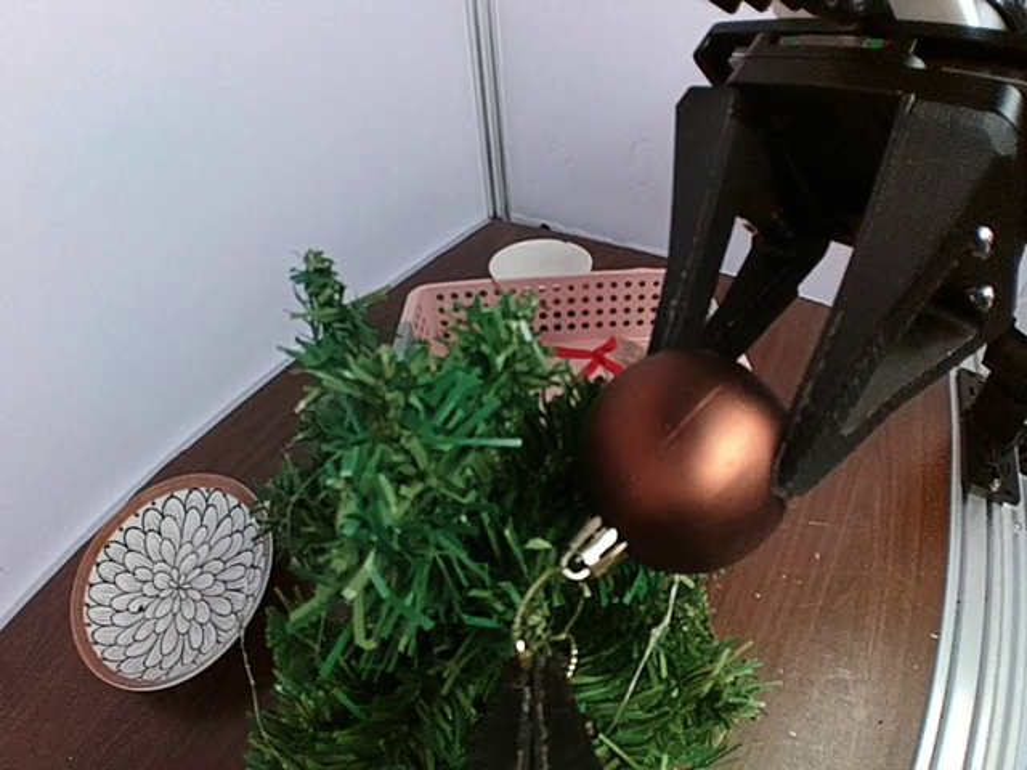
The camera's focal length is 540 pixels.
Query: In centimeters, what is the displacement from the camera's optical center to the ball? Use the axes x right, y down, z forward.
Result: (2.8, 1.1, 9.5)
Query: Estimate where the tree is relative to the camera in 3D, returning x, y, z in centimeters with axes x right, y down, z forward.
Result: (-2.3, 2.3, 10.8)
